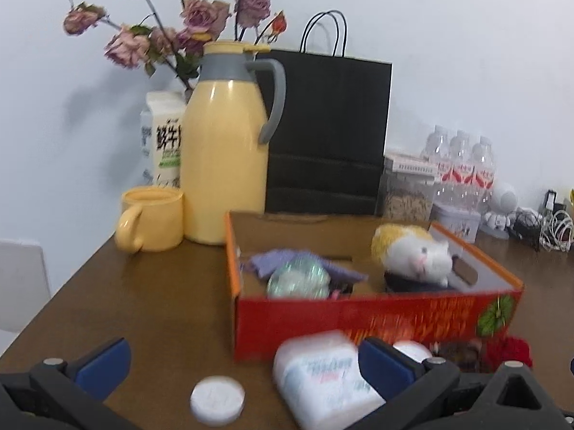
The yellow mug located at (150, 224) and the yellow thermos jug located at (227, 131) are 17.3 centimetres apart.
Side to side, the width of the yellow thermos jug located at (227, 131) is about 13.1 centimetres.
